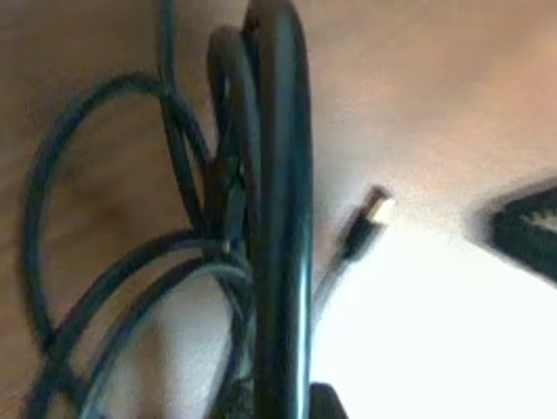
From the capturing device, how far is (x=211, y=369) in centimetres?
27.6

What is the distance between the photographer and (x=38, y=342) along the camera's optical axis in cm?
23.4

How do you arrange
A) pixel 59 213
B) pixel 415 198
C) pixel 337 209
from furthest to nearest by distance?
pixel 415 198
pixel 337 209
pixel 59 213

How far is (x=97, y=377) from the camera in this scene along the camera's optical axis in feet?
0.77

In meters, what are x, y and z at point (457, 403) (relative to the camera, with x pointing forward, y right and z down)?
(0.373, 0.097, 0.105)

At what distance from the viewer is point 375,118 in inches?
14.71

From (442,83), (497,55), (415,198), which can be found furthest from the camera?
(497,55)

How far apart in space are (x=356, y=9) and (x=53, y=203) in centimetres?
21.4

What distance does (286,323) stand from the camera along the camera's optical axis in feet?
0.27

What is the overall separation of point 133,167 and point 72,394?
8.8cm

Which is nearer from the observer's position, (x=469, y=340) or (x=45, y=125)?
(x=45, y=125)

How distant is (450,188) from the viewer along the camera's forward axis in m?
0.41

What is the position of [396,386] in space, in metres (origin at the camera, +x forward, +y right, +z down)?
(0.343, 0.059, 0.088)

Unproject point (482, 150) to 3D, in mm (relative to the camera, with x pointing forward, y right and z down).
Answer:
(438, 132, -38)

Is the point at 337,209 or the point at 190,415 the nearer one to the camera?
the point at 190,415

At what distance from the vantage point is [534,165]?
0.48 m

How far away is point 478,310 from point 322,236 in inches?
5.04

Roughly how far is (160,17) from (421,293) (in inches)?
7.77

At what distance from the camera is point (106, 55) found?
0.27 m

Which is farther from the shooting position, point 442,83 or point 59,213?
point 442,83

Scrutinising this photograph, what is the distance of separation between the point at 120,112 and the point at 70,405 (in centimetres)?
11.1

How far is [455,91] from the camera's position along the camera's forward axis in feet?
1.41

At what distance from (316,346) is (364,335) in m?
0.03
